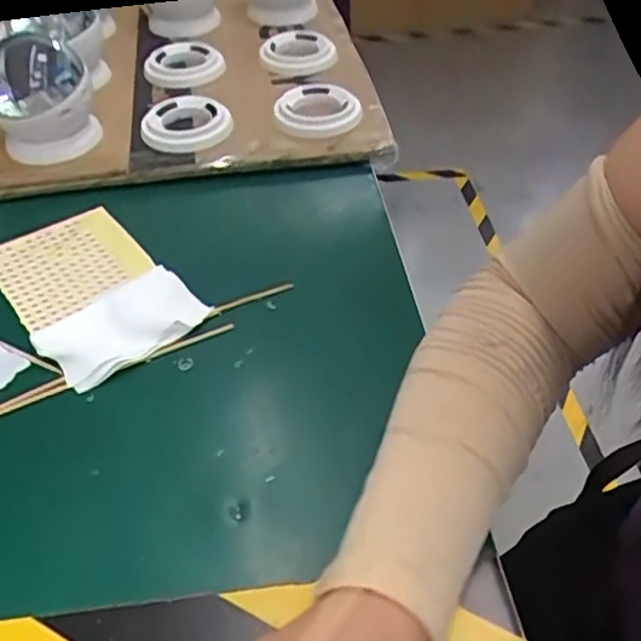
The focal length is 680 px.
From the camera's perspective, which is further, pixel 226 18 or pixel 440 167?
pixel 440 167

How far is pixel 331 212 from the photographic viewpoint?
0.62 meters

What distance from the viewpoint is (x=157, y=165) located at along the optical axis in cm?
53.1

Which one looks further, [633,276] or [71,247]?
[71,247]

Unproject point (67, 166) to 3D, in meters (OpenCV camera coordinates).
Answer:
(-0.197, -0.120, 0.531)

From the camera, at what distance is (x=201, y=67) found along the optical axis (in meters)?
0.65

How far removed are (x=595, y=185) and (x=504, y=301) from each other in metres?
0.07

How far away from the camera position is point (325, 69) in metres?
0.64

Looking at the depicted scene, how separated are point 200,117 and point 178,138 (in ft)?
0.10

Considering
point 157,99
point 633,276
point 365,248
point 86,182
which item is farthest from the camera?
point 365,248

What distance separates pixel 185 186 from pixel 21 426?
0.804 ft

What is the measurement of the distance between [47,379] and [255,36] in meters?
0.49

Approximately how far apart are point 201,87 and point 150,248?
172 millimetres

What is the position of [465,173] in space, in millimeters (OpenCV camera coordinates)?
(445, -453, 2099)

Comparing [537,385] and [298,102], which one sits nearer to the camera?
[537,385]

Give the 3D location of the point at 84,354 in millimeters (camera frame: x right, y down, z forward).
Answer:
(-134, 20, 386)

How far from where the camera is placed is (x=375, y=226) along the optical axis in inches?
26.66

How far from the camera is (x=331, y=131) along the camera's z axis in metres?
0.55

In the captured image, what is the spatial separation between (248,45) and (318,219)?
0.783 feet

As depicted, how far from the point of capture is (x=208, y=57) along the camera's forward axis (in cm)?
66.0

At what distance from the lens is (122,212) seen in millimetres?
536

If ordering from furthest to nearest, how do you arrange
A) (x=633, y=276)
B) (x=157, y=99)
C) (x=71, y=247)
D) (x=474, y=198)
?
(x=474, y=198) > (x=157, y=99) > (x=71, y=247) > (x=633, y=276)

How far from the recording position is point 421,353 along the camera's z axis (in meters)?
0.33
